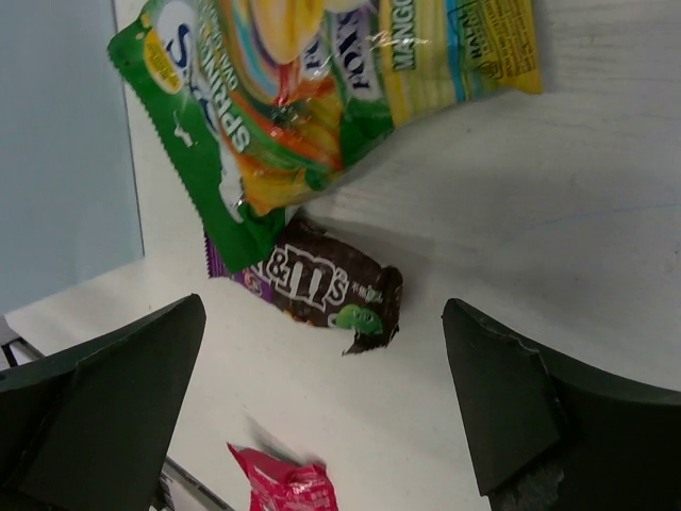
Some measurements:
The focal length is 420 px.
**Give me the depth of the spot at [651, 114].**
11.4 cm

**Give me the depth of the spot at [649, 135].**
11.6 cm

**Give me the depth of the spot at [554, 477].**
7.5 cm

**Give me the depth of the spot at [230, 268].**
19.4 cm

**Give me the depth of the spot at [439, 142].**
15.2 cm

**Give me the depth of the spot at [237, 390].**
30.7 cm

